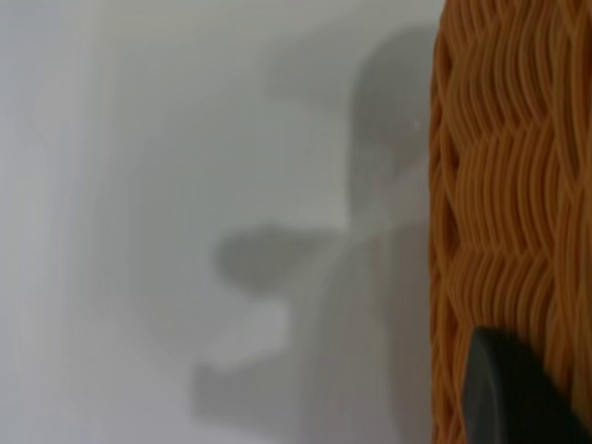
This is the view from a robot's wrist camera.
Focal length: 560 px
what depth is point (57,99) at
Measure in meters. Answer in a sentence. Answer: Point (57,99) lies at roughly 0.303 m from the camera.
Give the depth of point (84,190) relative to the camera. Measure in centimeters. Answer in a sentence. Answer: Point (84,190) is at a depth of 29.8 cm.
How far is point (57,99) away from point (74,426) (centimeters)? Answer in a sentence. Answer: The Euclidean distance from point (57,99) to point (74,426) measures 17.0 cm.
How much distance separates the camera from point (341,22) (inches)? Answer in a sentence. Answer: The estimated depth of point (341,22) from the camera is 11.7 in.
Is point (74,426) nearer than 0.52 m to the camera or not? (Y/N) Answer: Y
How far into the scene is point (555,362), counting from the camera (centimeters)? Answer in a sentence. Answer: Point (555,362) is at a depth of 10.3 cm.
